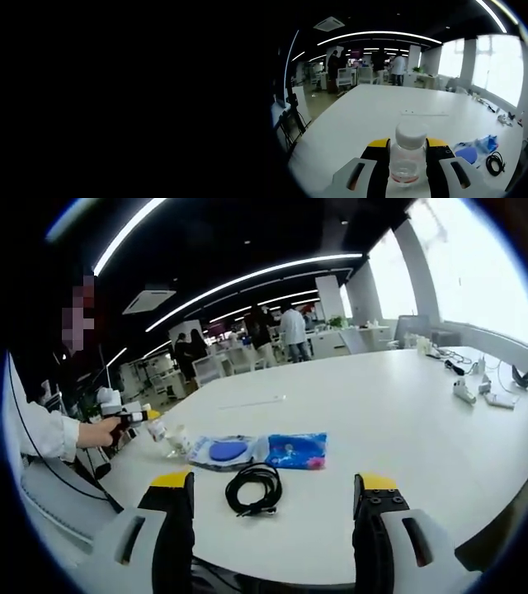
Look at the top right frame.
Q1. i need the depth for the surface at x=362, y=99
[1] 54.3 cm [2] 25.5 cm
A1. [1] 54.3 cm

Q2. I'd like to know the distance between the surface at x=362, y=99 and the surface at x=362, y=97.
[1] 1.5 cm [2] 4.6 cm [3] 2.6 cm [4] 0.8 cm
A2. [2] 4.6 cm

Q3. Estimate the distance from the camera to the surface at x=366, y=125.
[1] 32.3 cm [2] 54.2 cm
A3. [1] 32.3 cm

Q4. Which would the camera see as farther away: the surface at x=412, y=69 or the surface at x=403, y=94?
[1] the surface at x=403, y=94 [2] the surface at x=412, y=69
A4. [2] the surface at x=412, y=69

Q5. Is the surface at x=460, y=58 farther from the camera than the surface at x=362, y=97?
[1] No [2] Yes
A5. [2] Yes

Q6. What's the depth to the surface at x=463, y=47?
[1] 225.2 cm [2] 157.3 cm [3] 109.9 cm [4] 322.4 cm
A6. [1] 225.2 cm

